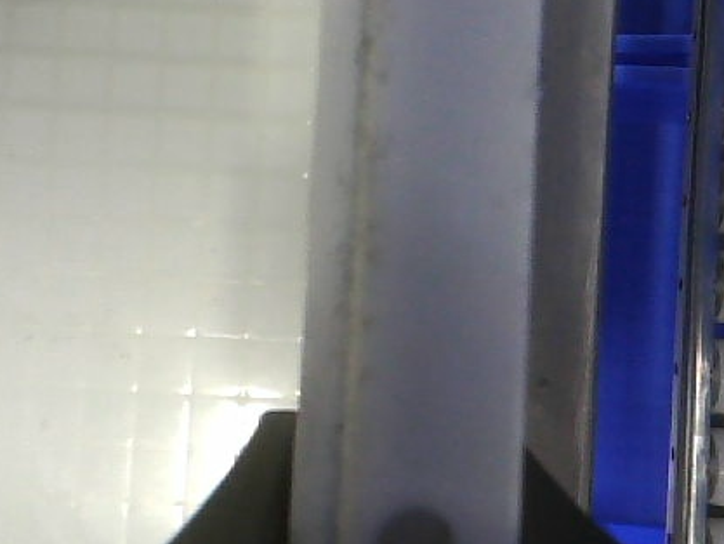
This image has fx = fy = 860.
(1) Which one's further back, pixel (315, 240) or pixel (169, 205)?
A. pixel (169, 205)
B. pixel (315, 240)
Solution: A
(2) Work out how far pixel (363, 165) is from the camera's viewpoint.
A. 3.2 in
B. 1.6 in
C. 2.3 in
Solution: A
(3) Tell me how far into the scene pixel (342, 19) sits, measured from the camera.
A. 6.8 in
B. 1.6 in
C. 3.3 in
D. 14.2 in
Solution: C
